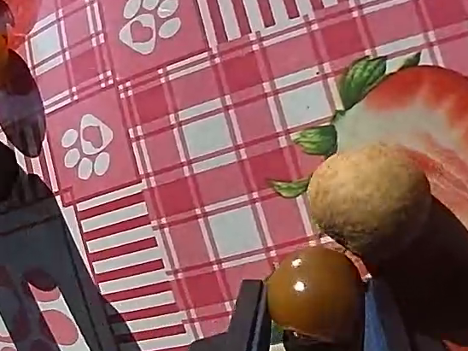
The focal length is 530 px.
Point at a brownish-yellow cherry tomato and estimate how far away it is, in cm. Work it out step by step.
Location: (315, 292)
Opposite edges: (266, 293), (363, 293)
Size in the image = 363 − 266 = 97 px
True size ≈ 2.0 cm
Distance from the camera = focal length × true size ÷ size in the image = 530 × 2.0 ÷ 97 = 10.9 cm
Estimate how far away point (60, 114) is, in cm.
14.6
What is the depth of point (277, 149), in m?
0.13
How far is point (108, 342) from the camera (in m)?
0.14
